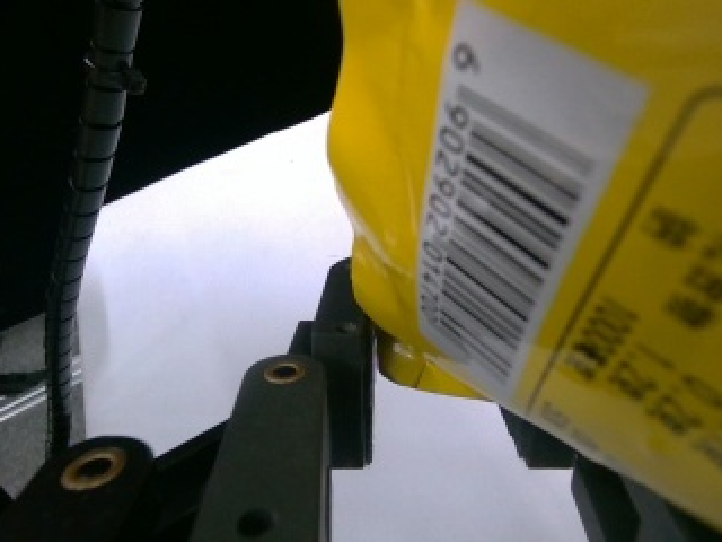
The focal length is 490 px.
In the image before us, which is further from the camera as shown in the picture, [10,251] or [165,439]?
[10,251]

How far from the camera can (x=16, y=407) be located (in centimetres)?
119.7

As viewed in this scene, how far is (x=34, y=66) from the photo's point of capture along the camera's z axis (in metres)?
0.866

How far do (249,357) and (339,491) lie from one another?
92 millimetres

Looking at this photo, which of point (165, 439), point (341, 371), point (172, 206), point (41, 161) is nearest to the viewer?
point (341, 371)

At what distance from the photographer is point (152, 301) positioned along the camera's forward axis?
320mm

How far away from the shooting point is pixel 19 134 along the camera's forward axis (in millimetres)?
933

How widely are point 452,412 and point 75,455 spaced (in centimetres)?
17.5

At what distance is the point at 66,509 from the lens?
0.194 ft

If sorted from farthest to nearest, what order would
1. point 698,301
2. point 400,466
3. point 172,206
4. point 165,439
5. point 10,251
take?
point 10,251 > point 172,206 > point 165,439 > point 400,466 > point 698,301

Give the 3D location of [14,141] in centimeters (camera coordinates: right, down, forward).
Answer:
(-63.5, -23.9, 93.8)

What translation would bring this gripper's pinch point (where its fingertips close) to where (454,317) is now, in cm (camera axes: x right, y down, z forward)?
(-0.3, 0.0, -4.2)

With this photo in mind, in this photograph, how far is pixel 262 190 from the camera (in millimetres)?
378

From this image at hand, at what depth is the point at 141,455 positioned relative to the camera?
67mm

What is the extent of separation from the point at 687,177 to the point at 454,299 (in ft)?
0.105

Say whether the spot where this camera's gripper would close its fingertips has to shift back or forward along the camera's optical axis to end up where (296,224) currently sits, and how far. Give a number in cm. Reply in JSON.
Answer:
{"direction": "forward", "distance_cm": 22.8}

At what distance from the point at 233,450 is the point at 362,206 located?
3.9cm

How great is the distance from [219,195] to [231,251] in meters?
0.072

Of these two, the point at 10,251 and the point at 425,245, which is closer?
the point at 425,245

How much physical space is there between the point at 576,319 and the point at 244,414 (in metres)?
0.046

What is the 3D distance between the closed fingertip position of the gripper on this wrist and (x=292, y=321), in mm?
177

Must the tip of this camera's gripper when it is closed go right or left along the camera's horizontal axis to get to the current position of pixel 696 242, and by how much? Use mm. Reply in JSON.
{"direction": "right", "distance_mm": 17}

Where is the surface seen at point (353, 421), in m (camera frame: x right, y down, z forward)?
(-0.001, 0.027, 0.087)

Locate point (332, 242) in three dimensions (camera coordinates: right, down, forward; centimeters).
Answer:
(-1.8, -1.8, 31.8)

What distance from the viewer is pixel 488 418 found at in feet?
0.692

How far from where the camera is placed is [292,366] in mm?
80

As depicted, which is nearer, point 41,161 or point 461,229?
point 461,229
